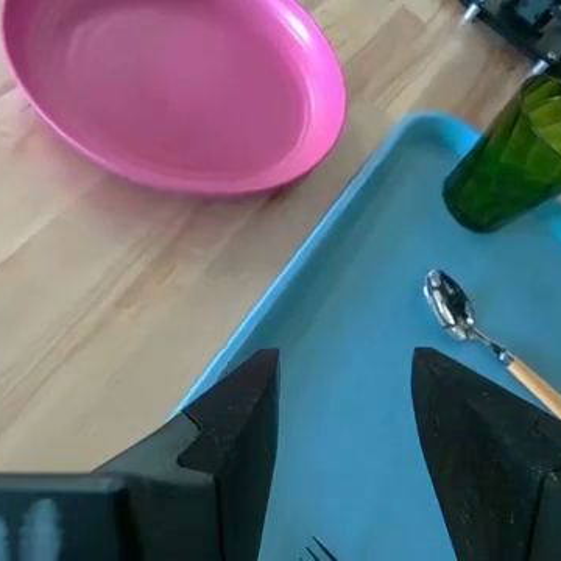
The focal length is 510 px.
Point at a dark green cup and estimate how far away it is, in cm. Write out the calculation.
Position in the image: (543, 148)
Opposite edges: (499, 114), (545, 199)
Size in the image = sqrt((545 - 499)**2 + (199 - 114)**2) = 97 px
Actual size ~ 7.5 cm
Distance = focal length * actual size / size in the image = 510 * 7.5 / 97 = 39.4 cm
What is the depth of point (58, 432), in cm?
27.0
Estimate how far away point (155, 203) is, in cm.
34.8
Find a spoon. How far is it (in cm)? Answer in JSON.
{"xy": [449, 301], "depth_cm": 39.4}
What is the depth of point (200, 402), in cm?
7.8
